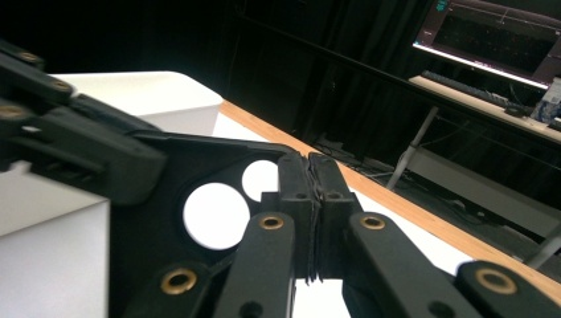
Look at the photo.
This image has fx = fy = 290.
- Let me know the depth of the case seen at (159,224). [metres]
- about 0.1 metres
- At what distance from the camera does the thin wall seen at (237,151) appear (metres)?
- about 0.1 metres
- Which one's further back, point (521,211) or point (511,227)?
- point (511,227)
